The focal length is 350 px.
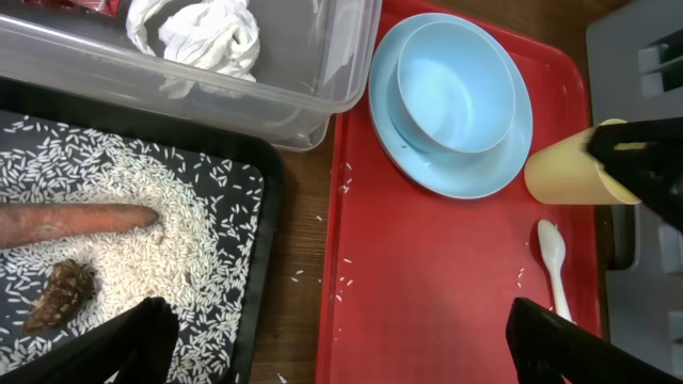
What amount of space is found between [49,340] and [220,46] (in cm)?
23.1

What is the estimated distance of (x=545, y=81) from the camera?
1.314 ft

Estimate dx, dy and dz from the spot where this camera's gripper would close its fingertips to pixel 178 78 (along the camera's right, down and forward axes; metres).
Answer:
(-0.085, -0.094, 0.086)

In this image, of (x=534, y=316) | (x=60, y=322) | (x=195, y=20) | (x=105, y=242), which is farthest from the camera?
(x=195, y=20)

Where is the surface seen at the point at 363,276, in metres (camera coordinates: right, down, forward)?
(0.018, 0.071, 0.293)

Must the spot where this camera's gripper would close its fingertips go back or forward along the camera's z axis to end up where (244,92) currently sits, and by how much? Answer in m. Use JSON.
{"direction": "forward", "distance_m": 0.089}

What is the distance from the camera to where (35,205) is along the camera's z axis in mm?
212

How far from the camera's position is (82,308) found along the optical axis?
0.225 metres

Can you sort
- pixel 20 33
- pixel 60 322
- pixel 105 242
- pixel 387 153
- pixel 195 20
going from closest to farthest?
pixel 20 33
pixel 60 322
pixel 105 242
pixel 195 20
pixel 387 153

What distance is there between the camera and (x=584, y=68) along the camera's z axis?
43.2cm

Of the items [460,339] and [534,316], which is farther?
[460,339]

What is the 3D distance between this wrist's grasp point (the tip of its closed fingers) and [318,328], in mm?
197

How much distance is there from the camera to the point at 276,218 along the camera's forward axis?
251mm

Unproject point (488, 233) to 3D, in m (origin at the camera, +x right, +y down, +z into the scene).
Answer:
(0.145, 0.039, 0.341)

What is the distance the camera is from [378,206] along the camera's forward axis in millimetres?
307

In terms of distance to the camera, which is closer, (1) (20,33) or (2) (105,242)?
(1) (20,33)

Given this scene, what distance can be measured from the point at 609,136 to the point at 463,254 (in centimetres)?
17.2

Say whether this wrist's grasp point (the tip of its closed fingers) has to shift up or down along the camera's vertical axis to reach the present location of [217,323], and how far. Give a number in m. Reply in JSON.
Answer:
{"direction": "down", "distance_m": 0.062}

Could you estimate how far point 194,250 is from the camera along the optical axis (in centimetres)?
25.3

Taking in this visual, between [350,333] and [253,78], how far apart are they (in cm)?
22.0

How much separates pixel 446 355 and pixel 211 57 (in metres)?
0.317

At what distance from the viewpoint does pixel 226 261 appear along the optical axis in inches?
10.24

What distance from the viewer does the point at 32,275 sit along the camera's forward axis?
22.0 cm

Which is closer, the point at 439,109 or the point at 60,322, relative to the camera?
the point at 60,322

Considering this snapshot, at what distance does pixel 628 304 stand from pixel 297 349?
354 millimetres

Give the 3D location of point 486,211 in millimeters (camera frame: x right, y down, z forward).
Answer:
(144, 18, 344)

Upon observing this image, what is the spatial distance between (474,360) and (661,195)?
21.9cm
